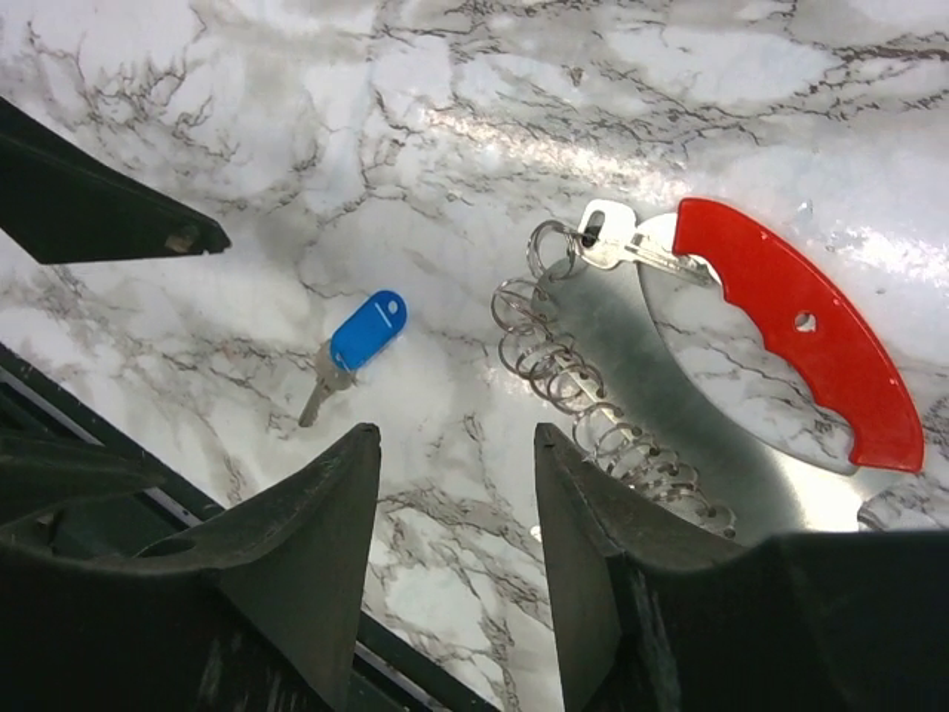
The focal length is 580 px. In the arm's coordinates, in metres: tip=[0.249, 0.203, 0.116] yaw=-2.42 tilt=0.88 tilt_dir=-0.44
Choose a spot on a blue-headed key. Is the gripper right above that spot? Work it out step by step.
Blue-headed key: pixel (377, 322)
Spot straight below the gripper: (571, 386)
Gap right in the image ≈ -0.093 m
Gap up in the image ≈ 0.026 m
Image right, in the arm's axes = (cos(yaw), sin(yaw)) = (cos(-2.42), sin(-2.42)) = (-0.751, -0.661)
Image up, in the arm's axes = (-sin(yaw), cos(yaw)) = (0.661, -0.751)
Move = gap right × image right + gap up × image up = -0.093 × (-0.751, -0.661) + 0.026 × (0.661, -0.751) = (0.087, 0.042) m
Target = tip + move = (0.249, 0.203) + (0.087, 0.042) = (0.336, 0.245) m
Length of the move = √(0.087² + 0.042²) = 0.097 m
Lined up (within 0.02 m)? 0.097 ≥ 0.02, so no
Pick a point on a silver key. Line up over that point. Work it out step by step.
Silver key: pixel (334, 378)
Spot straight below the gripper: (571, 386)
Gap right in the image ≈ -0.122 m
Gap up in the image ≈ -0.003 m
Image right, in the arm's axes = (cos(yaw), sin(yaw)) = (cos(-2.42), sin(-2.42)) = (-0.751, -0.661)
Image up, in the arm's axes = (-sin(yaw), cos(yaw)) = (0.661, -0.751)
Move = gap right × image right + gap up × image up = -0.122 × (-0.751, -0.661) + (-0.003) × (0.661, -0.751) = (0.090, 0.083) m
Target = tip + move = (0.249, 0.203) + (0.090, 0.083) = (0.339, 0.286) m
Length of the move = √(0.090² + 0.083²) = 0.122 m
Lined up before the move (within 0.02 m)? 0.122 ≥ 0.02, so no
